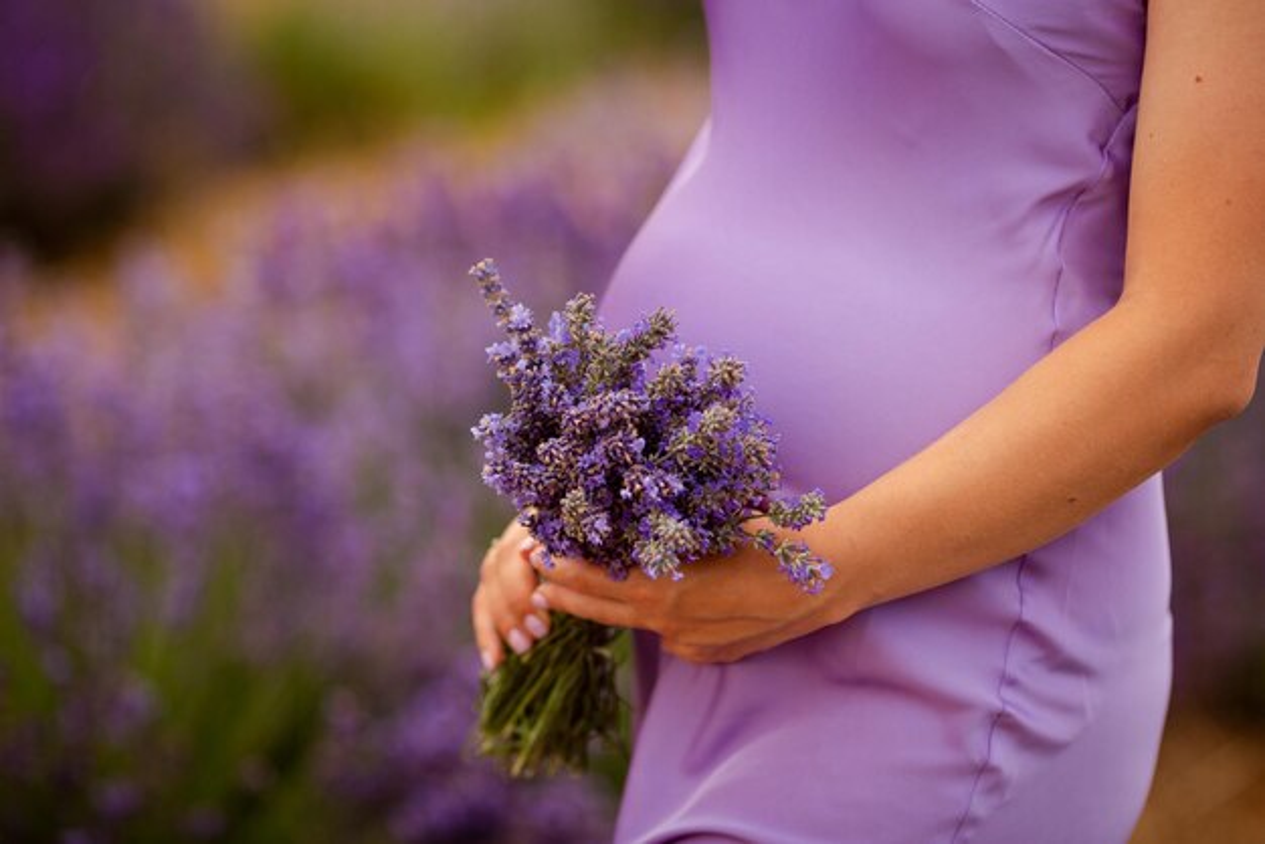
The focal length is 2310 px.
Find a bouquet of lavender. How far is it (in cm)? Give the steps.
Location: (615, 497)
Edge pixels: (558, 768), (655, 311)
Span in pixels = √((655 - 558)² + (768 - 311)²) = 467 px
True span ≈ 24.0 cm
Distance from the camera = focal length × true span / span in pixels = 2310 × 24.0 / 467 = 118.7 cm
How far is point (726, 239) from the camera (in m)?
1.356
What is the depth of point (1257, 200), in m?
1.166
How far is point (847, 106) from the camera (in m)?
1.303
